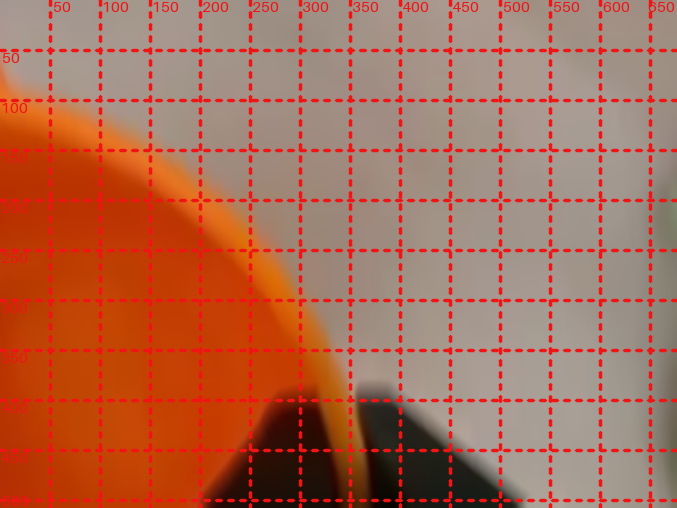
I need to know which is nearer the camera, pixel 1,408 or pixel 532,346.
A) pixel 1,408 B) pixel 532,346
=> A)
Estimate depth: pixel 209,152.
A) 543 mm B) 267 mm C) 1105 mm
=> B)
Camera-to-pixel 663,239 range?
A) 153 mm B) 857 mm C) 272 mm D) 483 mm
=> C)
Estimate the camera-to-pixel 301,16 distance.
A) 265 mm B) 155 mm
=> A)
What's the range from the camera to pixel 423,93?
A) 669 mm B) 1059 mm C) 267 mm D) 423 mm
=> C)
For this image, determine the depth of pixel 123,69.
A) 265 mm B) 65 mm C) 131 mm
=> A)
